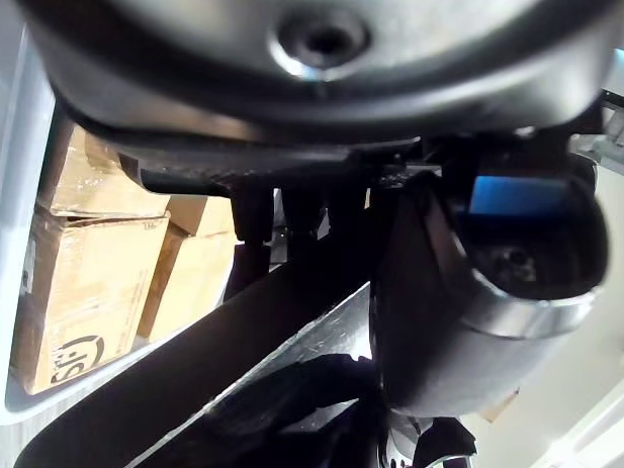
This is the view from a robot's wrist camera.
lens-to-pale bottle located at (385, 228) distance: Not in view.
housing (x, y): (239, 395)
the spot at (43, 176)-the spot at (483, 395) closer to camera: The spot at (483, 395).
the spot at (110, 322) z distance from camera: 43.7 centimetres.
